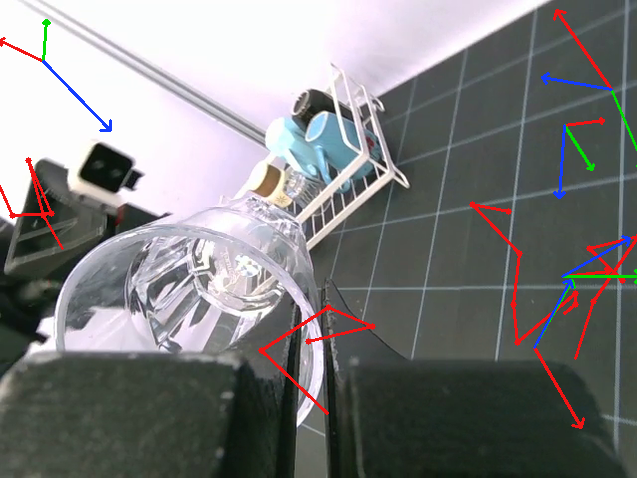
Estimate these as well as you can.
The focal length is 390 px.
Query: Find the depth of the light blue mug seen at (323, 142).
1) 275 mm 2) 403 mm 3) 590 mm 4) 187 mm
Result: 3
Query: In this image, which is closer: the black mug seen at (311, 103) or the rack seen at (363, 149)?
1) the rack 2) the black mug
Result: 1
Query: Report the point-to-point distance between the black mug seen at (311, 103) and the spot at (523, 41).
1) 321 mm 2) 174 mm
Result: 1
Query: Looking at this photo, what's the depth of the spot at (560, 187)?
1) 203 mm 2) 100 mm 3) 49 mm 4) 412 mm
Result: 4
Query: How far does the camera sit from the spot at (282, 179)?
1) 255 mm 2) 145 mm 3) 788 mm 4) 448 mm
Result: 3
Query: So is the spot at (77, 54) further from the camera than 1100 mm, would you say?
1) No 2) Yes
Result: 1
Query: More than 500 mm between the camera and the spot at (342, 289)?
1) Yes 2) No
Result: 1
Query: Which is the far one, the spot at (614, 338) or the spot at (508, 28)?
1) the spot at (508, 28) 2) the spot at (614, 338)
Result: 1
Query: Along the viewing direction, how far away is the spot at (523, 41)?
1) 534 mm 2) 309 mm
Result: 1
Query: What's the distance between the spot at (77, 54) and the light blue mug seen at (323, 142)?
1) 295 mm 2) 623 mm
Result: 2
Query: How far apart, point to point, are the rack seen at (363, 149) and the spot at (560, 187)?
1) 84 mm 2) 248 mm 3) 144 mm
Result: 2
